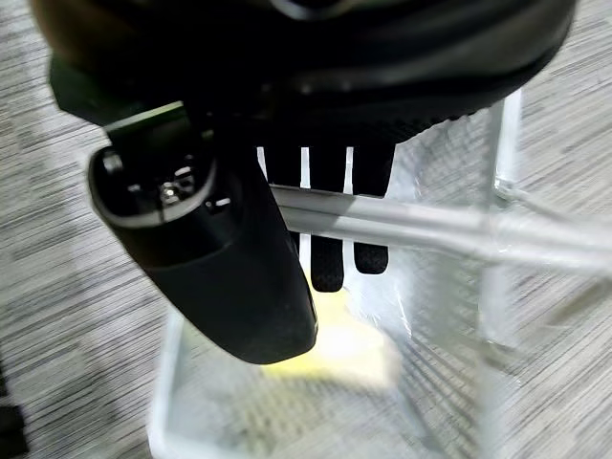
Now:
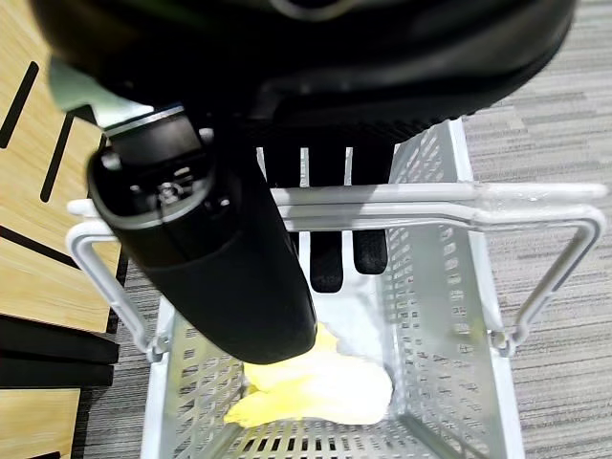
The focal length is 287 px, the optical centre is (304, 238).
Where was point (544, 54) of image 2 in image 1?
on the gripper
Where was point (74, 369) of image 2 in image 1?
out of view
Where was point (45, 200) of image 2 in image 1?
out of view
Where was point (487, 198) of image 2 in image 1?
moved
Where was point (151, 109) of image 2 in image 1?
moved
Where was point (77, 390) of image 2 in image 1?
out of view
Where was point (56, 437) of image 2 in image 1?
out of view
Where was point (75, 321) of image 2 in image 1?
out of view
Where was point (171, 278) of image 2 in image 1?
on the gripper
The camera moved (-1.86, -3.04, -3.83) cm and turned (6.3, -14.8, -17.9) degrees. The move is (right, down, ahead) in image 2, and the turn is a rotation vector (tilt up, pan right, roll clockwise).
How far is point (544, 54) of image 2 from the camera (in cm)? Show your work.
Match in image 1: it moves with the camera, so can't triangulate
Depth by eye ≈ 5.4 cm
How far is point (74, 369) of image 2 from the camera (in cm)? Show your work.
Match in image 1: out of view, so can't triangulate
Depth by eye ≈ 50.7 cm
